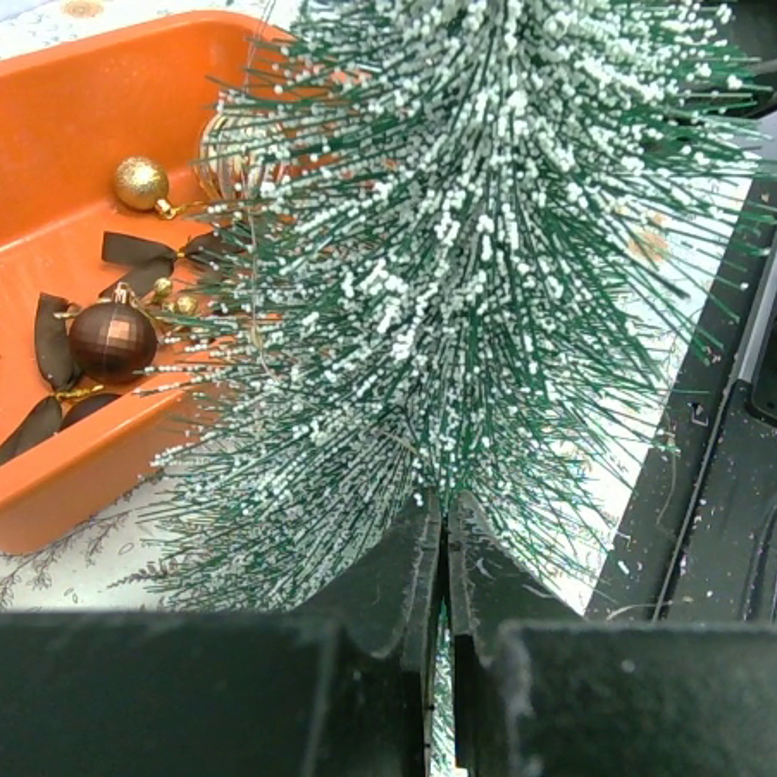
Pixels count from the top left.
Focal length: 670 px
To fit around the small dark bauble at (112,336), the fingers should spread 4.6 centimeters.
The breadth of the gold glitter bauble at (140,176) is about 3.7 centimeters.
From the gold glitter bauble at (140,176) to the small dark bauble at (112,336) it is 16.3 centimeters.
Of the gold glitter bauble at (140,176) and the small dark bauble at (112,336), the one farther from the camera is the gold glitter bauble.
